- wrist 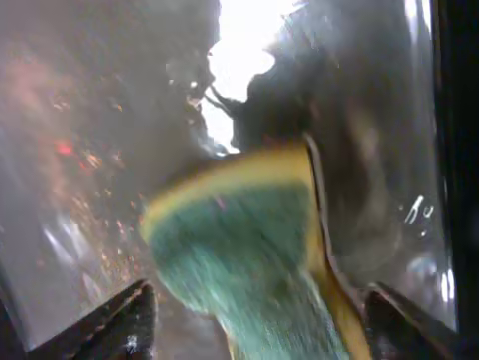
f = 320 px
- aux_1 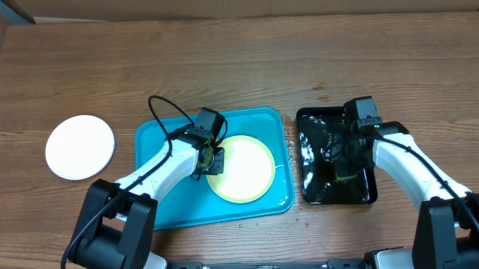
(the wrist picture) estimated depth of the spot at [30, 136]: 11.8 cm
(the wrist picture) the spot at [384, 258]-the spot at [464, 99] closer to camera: the spot at [464, 99]
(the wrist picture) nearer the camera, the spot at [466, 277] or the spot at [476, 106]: the spot at [476, 106]
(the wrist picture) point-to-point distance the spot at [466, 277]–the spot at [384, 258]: 2.7 cm
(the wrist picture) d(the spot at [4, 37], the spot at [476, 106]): 14.8 cm
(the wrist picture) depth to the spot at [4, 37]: 11.0 cm
